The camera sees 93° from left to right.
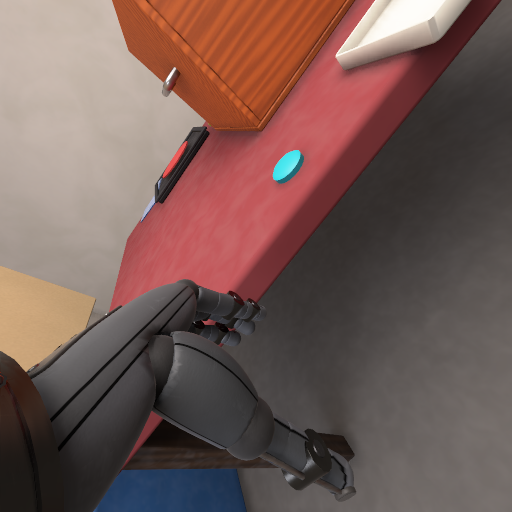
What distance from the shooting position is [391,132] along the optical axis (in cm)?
26.1

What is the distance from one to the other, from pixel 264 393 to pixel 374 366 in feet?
1.70

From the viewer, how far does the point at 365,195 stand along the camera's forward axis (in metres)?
1.21

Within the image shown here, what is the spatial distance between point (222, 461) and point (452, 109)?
151.6 centimetres

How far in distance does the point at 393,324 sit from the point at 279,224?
2.546ft

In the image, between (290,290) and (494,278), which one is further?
(290,290)

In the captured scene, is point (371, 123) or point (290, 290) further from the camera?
point (290, 290)

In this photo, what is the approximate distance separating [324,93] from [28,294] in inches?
40.29

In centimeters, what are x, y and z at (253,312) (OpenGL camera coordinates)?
(-0.2, -3.8, -16.5)

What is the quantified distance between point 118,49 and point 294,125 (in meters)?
1.95

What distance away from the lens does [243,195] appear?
0.37 metres

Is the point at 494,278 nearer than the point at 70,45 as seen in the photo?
Yes

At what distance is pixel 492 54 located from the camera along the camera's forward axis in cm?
104.8

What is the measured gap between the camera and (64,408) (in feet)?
0.16

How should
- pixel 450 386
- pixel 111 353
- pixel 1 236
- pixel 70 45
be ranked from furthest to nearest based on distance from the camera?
pixel 1 236 > pixel 70 45 > pixel 450 386 > pixel 111 353

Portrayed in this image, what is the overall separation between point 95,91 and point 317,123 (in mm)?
2009

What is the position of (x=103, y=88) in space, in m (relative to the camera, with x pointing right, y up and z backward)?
(-1.033, 1.134, -1.654)

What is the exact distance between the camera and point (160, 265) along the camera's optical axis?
527mm

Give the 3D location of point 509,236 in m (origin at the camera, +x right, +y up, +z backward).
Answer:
(0.748, 0.058, -0.720)

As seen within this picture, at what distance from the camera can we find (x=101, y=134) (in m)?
1.76

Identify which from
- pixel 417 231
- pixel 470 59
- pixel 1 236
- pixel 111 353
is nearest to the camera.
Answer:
pixel 111 353

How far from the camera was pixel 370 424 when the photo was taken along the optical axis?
756 mm

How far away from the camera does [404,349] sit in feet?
2.57
